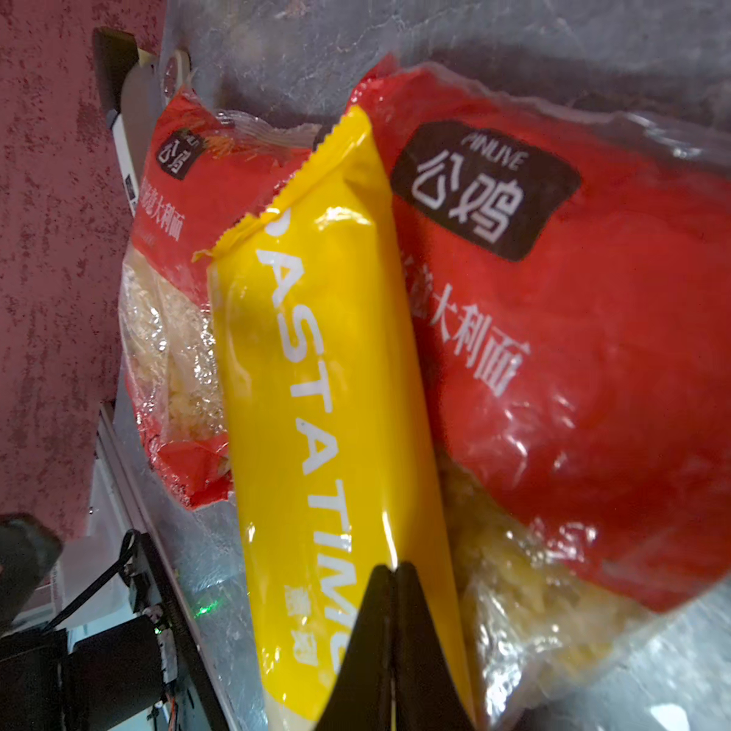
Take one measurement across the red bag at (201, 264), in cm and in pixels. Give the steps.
Actual size ≈ 20.9 cm
Endpoints: (153, 468), (238, 113)
Apparent size = √((238 − 153)² + (468 − 113)²) = 365 px
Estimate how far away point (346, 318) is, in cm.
10.2
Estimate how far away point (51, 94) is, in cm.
39.0
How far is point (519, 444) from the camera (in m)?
0.093
